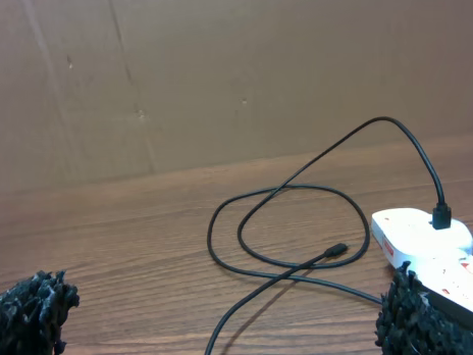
Do you need to move left to be aligned with the connector at x=441, y=212?
Nope.
What is the forward (approach-axis) distance from the jaw tips to the connector at x=441, y=212?
170 mm.
